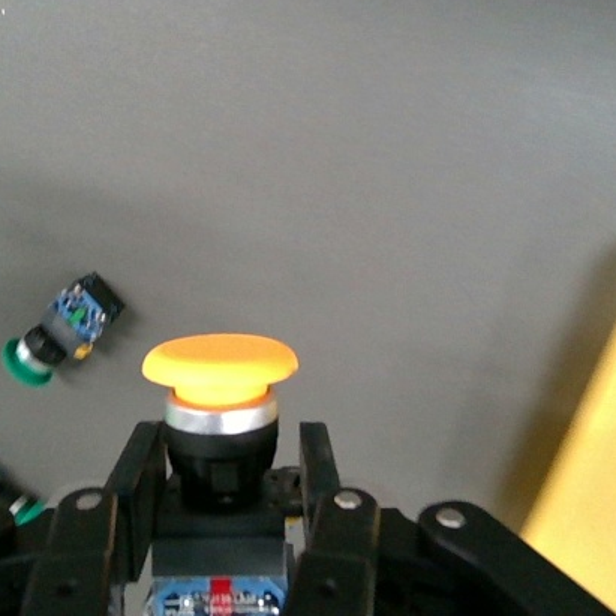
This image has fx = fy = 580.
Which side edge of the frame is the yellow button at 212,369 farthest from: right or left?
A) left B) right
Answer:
B
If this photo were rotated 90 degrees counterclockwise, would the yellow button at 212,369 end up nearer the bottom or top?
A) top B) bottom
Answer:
B
